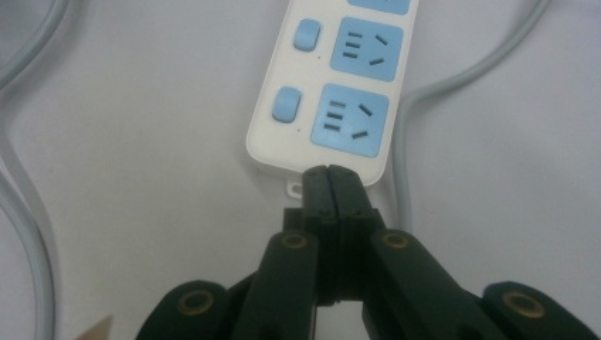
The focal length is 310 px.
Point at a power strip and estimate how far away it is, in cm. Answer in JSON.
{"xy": [322, 123], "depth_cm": 15.5}
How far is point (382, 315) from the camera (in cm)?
6.6
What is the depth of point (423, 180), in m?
0.18
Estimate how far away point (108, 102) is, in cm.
19.2
